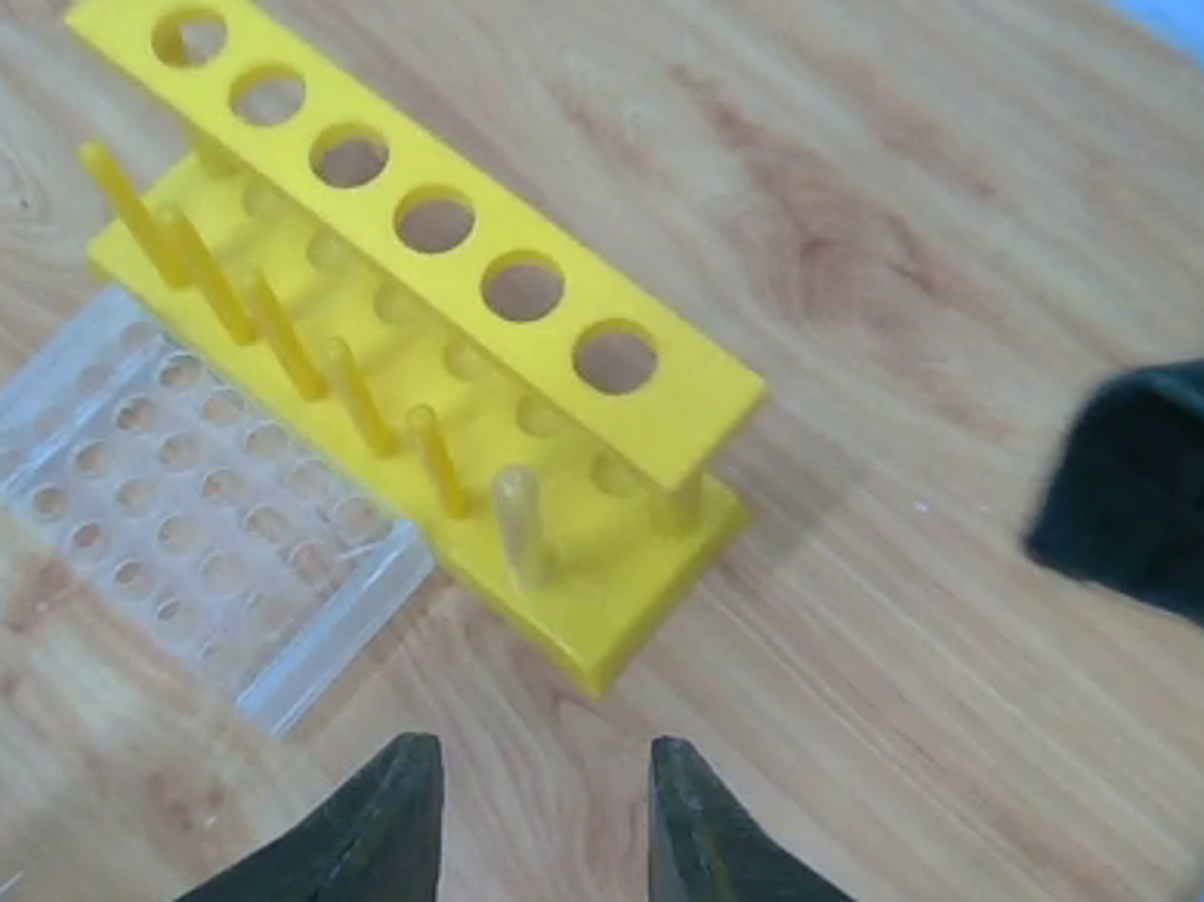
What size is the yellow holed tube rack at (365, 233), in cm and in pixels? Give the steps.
Actual size ~ 24.4 cm
Edges: (71, 16), (708, 564)
Apparent size = sqrt((708 - 71)**2 + (564 - 16)**2) = 840 px
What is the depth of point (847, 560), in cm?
38.4
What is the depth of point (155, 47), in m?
0.341
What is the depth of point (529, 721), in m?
0.373
